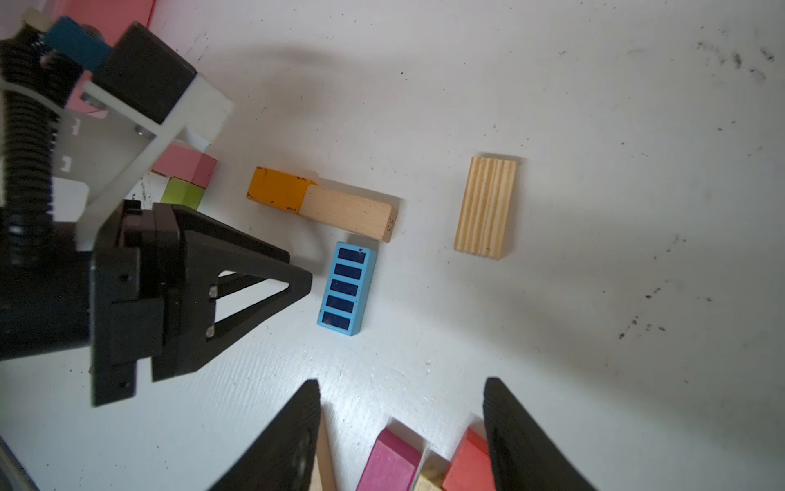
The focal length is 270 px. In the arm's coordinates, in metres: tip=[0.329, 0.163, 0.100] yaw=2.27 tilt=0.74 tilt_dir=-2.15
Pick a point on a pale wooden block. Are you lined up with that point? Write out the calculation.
Pale wooden block: at (492, 172)
Where the gripper would land, going straight down: (434, 358)
Error right in the image: about 0.044 m
Error up in the image: about 0.113 m
Image right, in the arm's axes = (cos(yaw), sin(yaw)) = (cos(2.27), sin(2.27)) = (-0.644, 0.765)
Image up, in the arm's axes = (-sin(yaw), cos(yaw)) = (-0.765, -0.644)
Move = error right * image right + error up * image up = 0.044 * (-0.644, 0.765) + 0.113 * (-0.765, -0.644) = (-0.115, -0.039) m
Target = tip + move = (0.329, 0.163) + (-0.115, -0.039) = (0.214, 0.124) m
Length of the move = sqrt((-0.115)^2 + (-0.039)^2) = 0.121 m
Lined up (within 0.02 m)? 0.121 >= 0.02, so no
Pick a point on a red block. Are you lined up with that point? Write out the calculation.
Red block: at (470, 474)
Where the gripper would land, going straight down: (434, 358)
Error right in the image: about 0.020 m
Error up in the image: about -0.055 m
Image right, in the arm's axes = (cos(yaw), sin(yaw)) = (cos(2.27), sin(2.27)) = (-0.644, 0.765)
Image up, in the arm's axes = (-sin(yaw), cos(yaw)) = (-0.765, -0.644)
Move = error right * image right + error up * image up = 0.020 * (-0.644, 0.765) + (-0.055) * (-0.765, -0.644) = (0.029, 0.051) m
Target = tip + move = (0.329, 0.163) + (0.029, 0.051) = (0.358, 0.214) m
Length of the move = sqrt(0.029^2 + 0.051^2) = 0.059 m
Lined up (within 0.02 m)? 0.059 >= 0.02, so no
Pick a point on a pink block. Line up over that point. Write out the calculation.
Pink block: at (393, 461)
Where the gripper would land, going straight down: (434, 358)
Error right in the image: about -0.024 m
Error up in the image: about -0.054 m
Image right, in the arm's axes = (cos(yaw), sin(yaw)) = (cos(2.27), sin(2.27)) = (-0.644, 0.765)
Image up, in the arm's axes = (-sin(yaw), cos(yaw)) = (-0.765, -0.644)
Move = error right * image right + error up * image up = -0.024 * (-0.644, 0.765) + (-0.054) * (-0.765, -0.644) = (0.057, 0.016) m
Target = tip + move = (0.329, 0.163) + (0.057, 0.016) = (0.386, 0.179) m
Length of the move = sqrt(0.057^2 + 0.016^2) = 0.059 m
Lined up before the move (within 0.02 m)? 0.059 >= 0.02, so no
